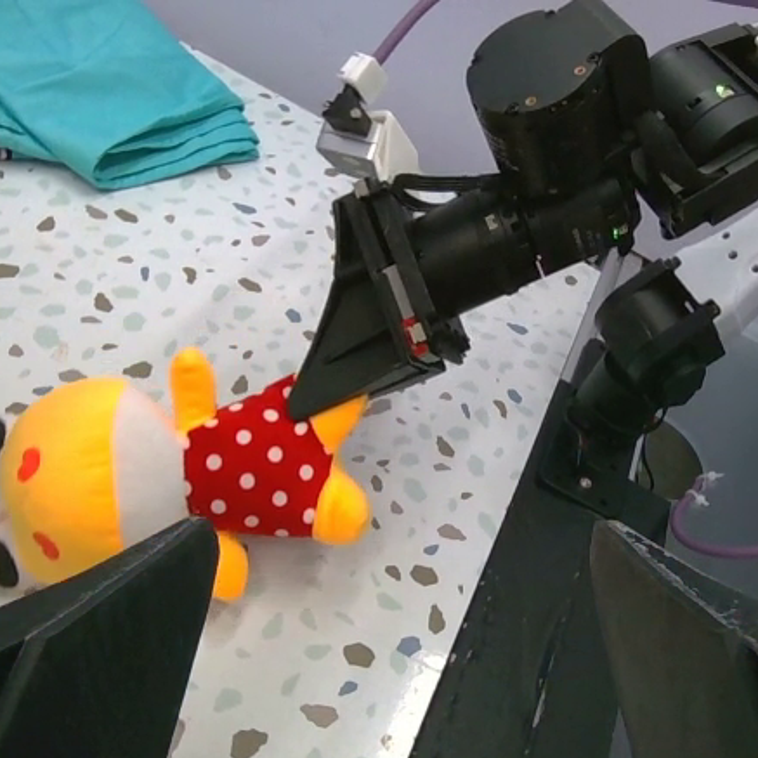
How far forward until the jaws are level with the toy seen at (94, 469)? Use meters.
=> 0.111 meters ahead.
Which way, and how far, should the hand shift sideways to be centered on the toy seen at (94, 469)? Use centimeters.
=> Just about 15.1 centimeters left.
